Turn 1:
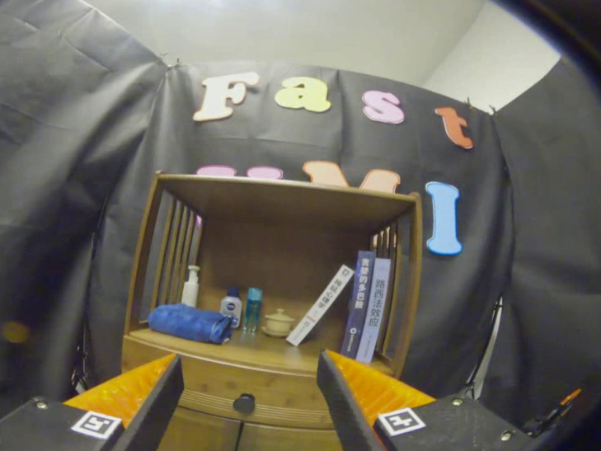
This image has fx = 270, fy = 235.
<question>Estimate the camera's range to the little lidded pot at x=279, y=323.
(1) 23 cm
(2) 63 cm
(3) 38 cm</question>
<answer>(2)</answer>
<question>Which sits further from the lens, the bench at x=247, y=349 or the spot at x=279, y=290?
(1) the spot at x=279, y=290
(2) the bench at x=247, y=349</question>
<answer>(1)</answer>
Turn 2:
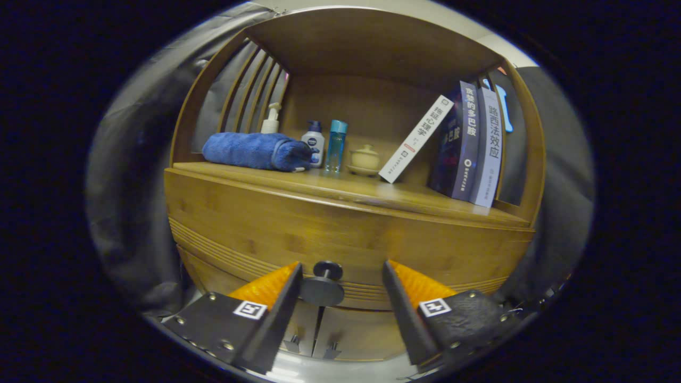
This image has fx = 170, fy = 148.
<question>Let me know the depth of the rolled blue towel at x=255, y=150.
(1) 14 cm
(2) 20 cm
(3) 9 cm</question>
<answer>(2)</answer>
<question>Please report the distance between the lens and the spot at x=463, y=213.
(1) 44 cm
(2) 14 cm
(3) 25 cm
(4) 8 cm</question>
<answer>(2)</answer>
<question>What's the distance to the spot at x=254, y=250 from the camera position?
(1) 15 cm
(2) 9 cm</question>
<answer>(1)</answer>
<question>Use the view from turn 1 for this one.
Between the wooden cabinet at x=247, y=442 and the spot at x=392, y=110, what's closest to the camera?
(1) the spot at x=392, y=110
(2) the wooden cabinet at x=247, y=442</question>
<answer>(2)</answer>
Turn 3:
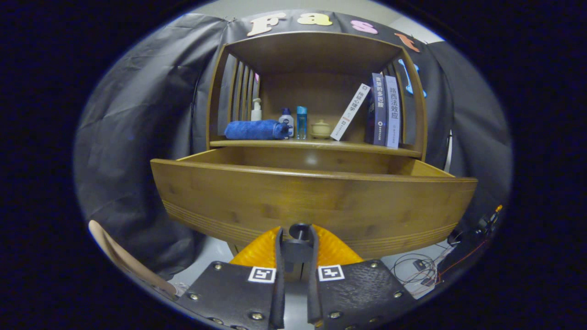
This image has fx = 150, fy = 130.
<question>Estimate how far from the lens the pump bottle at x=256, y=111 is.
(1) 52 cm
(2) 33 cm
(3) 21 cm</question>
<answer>(1)</answer>
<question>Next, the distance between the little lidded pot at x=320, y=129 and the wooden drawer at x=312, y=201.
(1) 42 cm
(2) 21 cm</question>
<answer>(1)</answer>
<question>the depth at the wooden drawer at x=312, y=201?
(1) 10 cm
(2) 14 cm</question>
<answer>(2)</answer>
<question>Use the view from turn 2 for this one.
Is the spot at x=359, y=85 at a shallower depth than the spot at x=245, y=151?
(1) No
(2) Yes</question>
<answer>(1)</answer>
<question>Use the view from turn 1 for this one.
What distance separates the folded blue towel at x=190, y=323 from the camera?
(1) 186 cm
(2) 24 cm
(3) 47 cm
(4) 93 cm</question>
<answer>(3)</answer>
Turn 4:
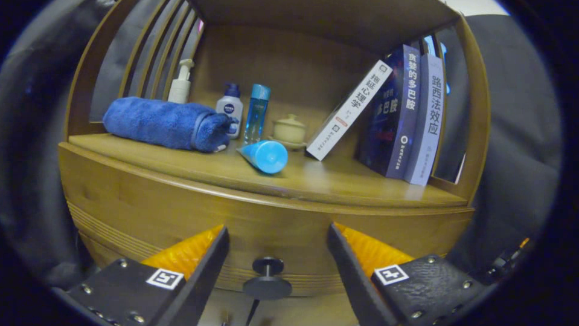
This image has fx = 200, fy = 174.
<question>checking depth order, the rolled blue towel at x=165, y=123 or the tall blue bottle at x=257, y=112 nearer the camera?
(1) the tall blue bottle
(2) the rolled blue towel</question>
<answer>(2)</answer>
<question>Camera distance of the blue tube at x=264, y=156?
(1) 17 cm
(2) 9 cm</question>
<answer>(1)</answer>
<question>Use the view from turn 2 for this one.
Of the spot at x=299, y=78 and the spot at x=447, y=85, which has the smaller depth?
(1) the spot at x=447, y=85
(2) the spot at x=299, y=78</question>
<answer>(1)</answer>
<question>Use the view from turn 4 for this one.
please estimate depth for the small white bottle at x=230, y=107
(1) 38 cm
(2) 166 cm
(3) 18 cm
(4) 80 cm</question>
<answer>(1)</answer>
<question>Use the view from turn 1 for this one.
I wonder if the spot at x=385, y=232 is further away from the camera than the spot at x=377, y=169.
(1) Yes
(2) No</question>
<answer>(2)</answer>
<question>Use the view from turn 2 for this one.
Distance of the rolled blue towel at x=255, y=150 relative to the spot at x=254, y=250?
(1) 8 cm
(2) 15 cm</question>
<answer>(2)</answer>
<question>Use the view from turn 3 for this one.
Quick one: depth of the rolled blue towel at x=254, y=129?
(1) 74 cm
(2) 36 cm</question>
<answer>(2)</answer>
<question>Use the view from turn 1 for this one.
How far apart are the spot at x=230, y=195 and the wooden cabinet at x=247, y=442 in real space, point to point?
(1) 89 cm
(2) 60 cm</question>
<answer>(2)</answer>
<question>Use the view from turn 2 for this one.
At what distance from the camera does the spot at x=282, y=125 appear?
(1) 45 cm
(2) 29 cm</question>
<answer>(1)</answer>
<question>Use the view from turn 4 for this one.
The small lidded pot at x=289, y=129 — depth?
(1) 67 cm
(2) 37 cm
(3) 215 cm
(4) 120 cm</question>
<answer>(2)</answer>
